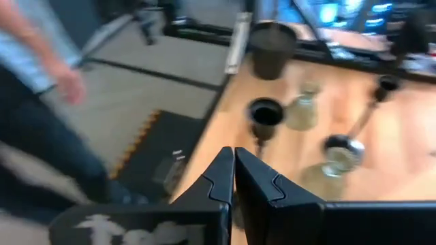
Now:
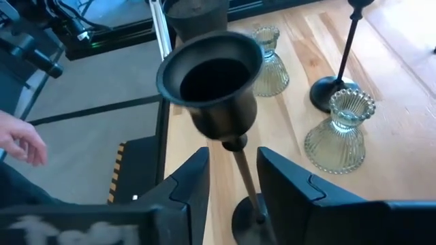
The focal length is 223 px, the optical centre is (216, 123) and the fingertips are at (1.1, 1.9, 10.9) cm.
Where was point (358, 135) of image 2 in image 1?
[340, 182]
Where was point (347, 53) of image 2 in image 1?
[363, 125]
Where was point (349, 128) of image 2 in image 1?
[334, 174]
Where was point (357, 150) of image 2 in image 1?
[336, 192]
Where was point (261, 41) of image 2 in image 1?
[305, 90]
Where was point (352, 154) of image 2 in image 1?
[332, 193]
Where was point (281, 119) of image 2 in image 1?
[294, 149]
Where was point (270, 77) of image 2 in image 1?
[301, 116]
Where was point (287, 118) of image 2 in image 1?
[298, 150]
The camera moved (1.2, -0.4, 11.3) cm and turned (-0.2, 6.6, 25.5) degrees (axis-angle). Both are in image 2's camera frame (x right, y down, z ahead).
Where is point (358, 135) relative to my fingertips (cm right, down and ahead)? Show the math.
In image 1: (340, 182)
Lens distortion: small
Without the rotation = (340, 182) rotated by (0.2, -6.6, -25.5) degrees = (321, 128)
Parallax in x = 321 - 358 = -37 px
Pixels from centre = 321 - 216 = 105 px
Depth = (focal length * move right - pixels from centre * move ahead) / parallax = (223 * 1.2 - 105 * 11.3) / (-37) = (267.6 - 1186.5) / (-37) = -918.9 / (-37) = 24.8 cm
Right of the camera ~ 15.9 cm
Down from the camera ~ 1.4 cm
Offset = (right, down, depth) - fingertips = (15.9, 1.4, 24.8) - (1.1, 1.9, 10.9) = (14.8, -0.5, 13.9) cm
Would closing now pinch that exact spot? no
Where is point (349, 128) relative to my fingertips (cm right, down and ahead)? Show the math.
In image 1: (334, 174)
Lens distortion: small
Without the rotation = (334, 174) rotated by (0.2, -6.6, -25.5) degrees = (313, 123)
Parallax in x = 313 - 349 = -36 px
Pixels from centre = 313 - 216 = 97 px
Depth = (focal length * move right - pixels from centre * move ahead) / parallax = (223 * 1.2 - 97 * 11.3) / (-36) = (267.6 - 1096.1) / (-36) = -828.5 / (-36) = 23.0 cm
Right of the camera = (x - centre x) * depth / focal length = (349 - 216) * 23.0 / 223 = 13.7 cm
Down from the camera = (y - centre y) * depth / focal length = (128 - 123) * 23.0 / 223 = 0.5 cm
Offset = (right, down, depth) - fingertips = (13.7, 0.5, 23.0) - (1.1, 1.9, 10.9) = (12.6, -1.4, 12.1) cm
Would closing now pinch that exact spot? no
